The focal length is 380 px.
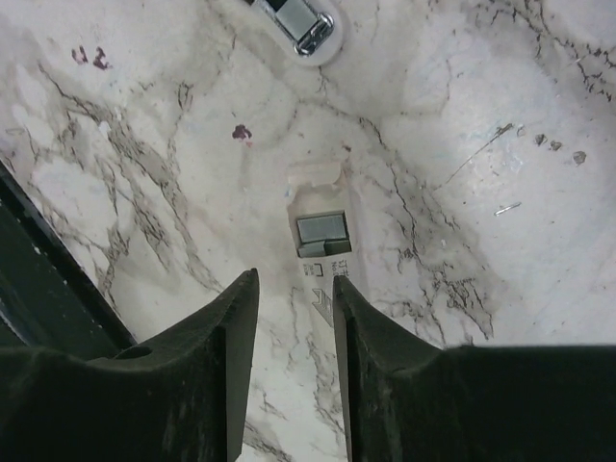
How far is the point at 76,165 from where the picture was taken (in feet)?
0.692

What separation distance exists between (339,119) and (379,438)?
0.472 feet

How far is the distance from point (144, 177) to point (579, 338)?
0.816 ft

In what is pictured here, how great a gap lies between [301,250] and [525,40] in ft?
0.435

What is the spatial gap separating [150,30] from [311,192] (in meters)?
0.108

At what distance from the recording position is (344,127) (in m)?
0.178

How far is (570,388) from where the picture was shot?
1.20 inches

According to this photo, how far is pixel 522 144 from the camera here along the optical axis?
0.549 feet

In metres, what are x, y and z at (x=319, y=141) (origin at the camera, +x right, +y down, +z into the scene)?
(0.004, -0.045, 0.183)

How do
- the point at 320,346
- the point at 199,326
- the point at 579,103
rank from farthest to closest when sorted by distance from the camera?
1. the point at 320,346
2. the point at 579,103
3. the point at 199,326

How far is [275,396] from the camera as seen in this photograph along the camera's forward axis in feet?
0.818

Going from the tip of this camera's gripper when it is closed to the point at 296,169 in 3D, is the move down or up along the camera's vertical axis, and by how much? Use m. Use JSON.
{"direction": "up", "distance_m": 0.051}

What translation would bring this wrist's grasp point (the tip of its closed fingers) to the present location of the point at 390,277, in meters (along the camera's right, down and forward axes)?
(0.048, 0.004, 0.054)

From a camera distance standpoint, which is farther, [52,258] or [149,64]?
[52,258]

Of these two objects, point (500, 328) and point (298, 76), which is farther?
point (500, 328)

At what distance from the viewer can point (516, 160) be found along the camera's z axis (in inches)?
6.70

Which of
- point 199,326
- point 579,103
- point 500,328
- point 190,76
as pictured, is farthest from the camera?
point 500,328

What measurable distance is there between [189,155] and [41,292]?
0.153 m

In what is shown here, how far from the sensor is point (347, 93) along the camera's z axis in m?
0.172

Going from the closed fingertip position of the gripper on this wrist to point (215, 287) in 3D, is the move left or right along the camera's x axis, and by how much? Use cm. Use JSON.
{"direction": "left", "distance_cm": 5.1}

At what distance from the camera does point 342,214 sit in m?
0.188

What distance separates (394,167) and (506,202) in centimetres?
5.6

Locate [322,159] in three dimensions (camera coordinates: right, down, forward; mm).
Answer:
(6, -37, 186)

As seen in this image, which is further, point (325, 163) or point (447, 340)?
point (447, 340)

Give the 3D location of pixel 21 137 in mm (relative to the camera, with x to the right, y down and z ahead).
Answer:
(-164, -55, 211)

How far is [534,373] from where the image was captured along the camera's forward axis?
0.031 m

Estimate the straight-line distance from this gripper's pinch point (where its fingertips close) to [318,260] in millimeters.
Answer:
39
